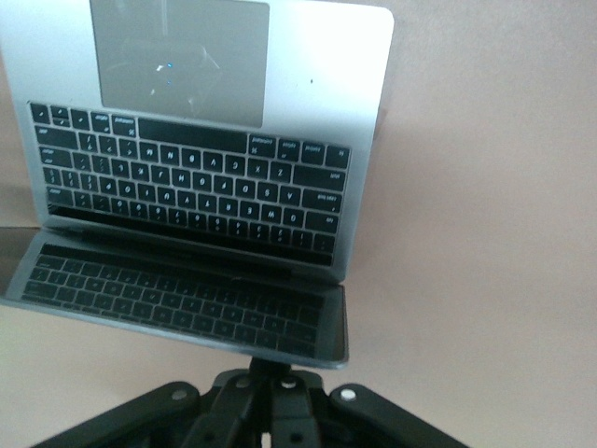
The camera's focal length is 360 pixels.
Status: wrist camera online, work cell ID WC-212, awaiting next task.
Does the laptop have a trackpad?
Yes, the laptop has a large rectangular trackpad.
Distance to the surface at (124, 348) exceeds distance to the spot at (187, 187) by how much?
10.2 centimetres.
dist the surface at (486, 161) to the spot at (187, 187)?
23.7 centimetres.
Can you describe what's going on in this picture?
An open silver laptop with dark keys appears upside down on a plain, pale beige surface, and its keys are reflected in its glossy screen. Black gripper parts reach in from the bottom edge of the view.
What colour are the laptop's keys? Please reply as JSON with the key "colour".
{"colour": "black"}
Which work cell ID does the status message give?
The work cell ID is WC-212.
